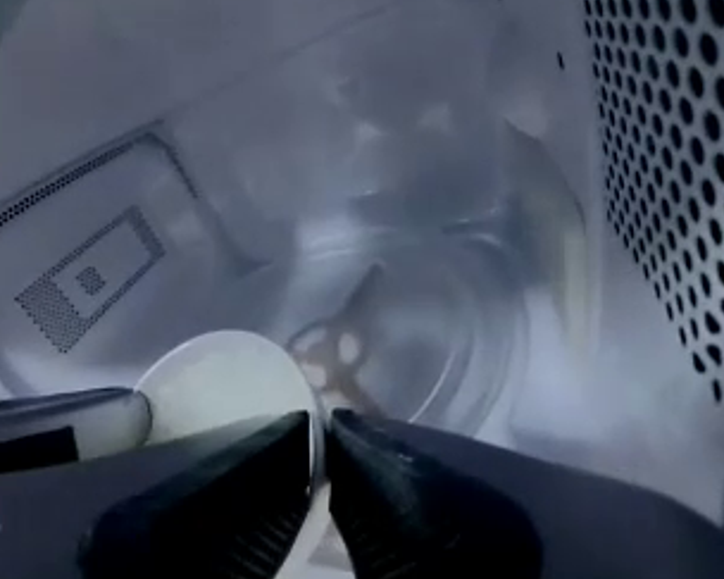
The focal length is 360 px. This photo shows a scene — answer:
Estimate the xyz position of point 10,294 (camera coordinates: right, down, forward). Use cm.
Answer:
(-22.4, 1.2, 17.2)

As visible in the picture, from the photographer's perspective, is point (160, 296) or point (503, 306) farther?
point (160, 296)

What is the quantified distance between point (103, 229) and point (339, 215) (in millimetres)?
200

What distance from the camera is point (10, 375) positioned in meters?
0.16

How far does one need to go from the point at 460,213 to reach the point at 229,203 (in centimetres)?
21.1

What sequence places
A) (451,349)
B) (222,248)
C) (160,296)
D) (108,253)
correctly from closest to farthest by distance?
(451,349) → (108,253) → (160,296) → (222,248)

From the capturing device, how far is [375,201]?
11.60 inches

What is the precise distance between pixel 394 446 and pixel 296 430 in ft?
0.10

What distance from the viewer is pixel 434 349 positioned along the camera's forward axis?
0.20 m

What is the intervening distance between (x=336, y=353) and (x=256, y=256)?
168mm

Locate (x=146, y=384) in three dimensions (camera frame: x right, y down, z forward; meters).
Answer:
(-0.093, 0.044, 0.142)

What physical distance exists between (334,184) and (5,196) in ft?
0.81

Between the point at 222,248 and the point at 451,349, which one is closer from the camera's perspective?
the point at 451,349

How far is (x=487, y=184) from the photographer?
10.12 inches

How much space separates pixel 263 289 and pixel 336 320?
0.09 metres

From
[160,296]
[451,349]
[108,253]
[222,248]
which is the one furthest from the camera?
[222,248]

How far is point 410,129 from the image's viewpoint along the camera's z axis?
24.8 cm

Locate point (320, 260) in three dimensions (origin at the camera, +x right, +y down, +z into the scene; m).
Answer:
(-0.036, -0.024, 0.309)

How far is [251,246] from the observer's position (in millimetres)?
345

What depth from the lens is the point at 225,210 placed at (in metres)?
0.33

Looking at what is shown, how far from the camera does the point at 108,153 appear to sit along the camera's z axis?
23.5 cm

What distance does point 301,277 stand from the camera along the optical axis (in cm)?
30.1
